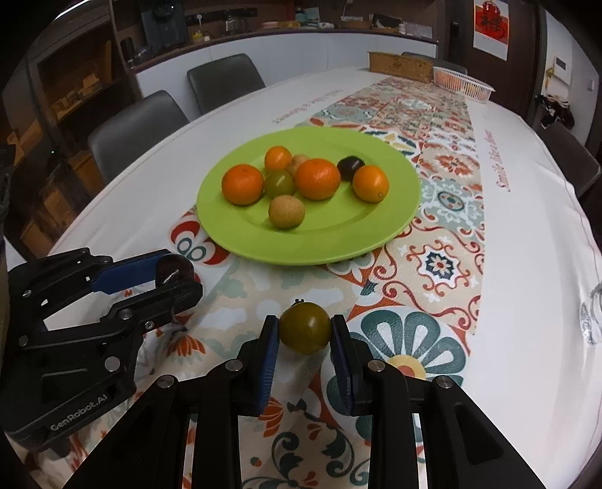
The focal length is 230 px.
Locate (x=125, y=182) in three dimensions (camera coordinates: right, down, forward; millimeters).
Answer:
(-329, -140, 313)

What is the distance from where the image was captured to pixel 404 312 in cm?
14.2

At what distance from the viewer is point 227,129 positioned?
36.1cm

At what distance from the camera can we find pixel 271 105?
0.42 meters

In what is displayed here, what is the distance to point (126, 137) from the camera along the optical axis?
0.54m

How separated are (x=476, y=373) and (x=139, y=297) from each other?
7.95 inches

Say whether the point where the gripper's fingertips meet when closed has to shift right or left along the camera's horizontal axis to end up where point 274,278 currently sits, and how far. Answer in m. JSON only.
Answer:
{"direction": "left", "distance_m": 0.023}

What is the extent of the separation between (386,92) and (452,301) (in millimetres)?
566

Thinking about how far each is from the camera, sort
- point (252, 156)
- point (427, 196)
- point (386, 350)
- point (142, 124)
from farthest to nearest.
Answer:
point (142, 124)
point (252, 156)
point (427, 196)
point (386, 350)

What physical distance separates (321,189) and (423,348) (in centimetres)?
14.4

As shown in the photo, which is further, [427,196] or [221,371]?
[427,196]

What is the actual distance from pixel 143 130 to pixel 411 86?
914 mm

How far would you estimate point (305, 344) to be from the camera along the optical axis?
0.11m

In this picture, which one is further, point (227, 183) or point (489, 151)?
point (489, 151)

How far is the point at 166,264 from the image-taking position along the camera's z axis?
0.12 meters

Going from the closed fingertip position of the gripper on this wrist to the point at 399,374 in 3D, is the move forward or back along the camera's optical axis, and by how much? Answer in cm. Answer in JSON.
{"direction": "back", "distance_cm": 5.9}

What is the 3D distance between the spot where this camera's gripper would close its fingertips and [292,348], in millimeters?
20

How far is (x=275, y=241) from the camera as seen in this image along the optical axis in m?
0.17

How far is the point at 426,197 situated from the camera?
0.21 m

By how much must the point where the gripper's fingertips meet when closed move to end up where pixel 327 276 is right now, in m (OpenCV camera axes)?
(0.015, -0.024, 0.036)

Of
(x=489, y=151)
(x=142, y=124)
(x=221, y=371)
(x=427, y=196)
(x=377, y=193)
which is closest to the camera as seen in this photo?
(x=221, y=371)

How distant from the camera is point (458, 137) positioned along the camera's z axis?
29.5 centimetres

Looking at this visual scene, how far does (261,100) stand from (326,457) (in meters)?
0.62

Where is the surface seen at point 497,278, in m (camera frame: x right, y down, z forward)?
(0.164, 0.017, 0.146)

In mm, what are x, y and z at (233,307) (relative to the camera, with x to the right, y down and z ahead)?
(-51, 34, 157)

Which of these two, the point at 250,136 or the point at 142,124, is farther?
the point at 142,124

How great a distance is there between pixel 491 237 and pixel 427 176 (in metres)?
0.10
